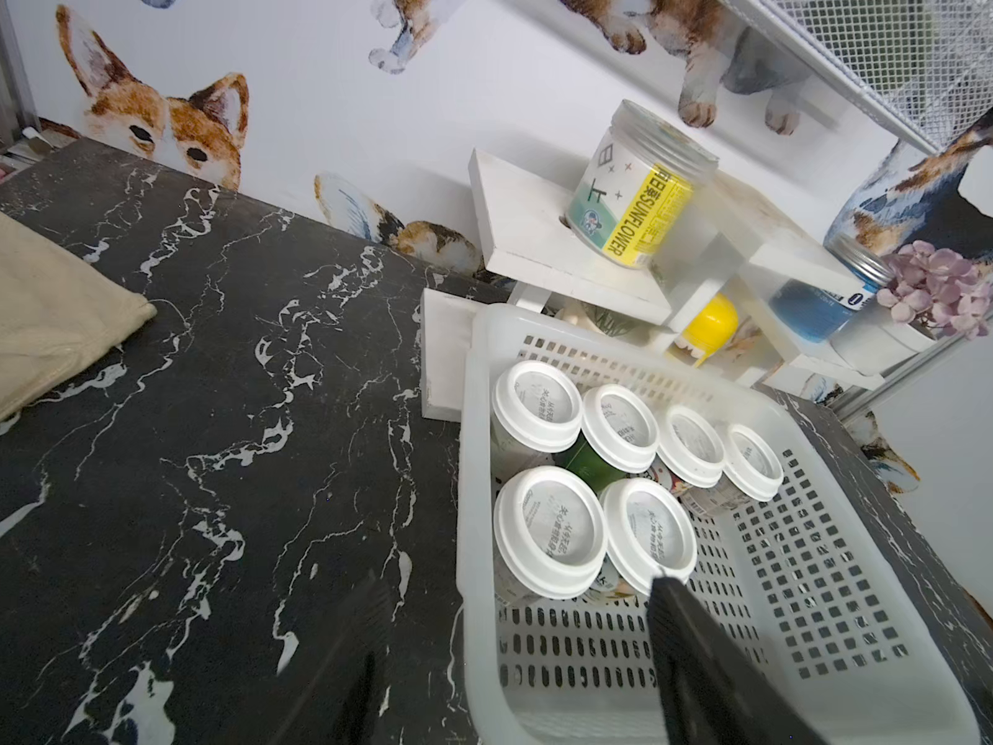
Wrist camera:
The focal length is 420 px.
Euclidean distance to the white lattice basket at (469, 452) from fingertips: 13.1cm.
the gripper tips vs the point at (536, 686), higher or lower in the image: Higher.
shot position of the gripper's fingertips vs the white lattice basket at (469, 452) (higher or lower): Lower.
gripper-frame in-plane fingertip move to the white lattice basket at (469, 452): Left by 2.9cm / down by 5.2cm.
